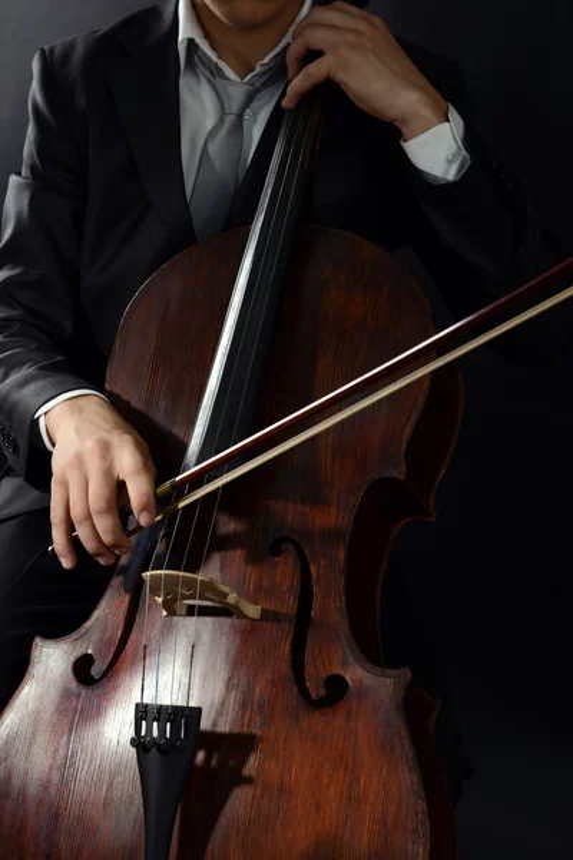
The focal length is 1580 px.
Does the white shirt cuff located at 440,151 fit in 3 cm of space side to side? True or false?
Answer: False.
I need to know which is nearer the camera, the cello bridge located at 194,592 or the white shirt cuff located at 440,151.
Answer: cello bridge
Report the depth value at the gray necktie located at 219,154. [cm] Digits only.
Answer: 164.7
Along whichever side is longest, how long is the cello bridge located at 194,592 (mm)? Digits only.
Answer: 95
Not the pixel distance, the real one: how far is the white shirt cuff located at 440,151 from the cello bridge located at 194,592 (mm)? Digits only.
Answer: 511
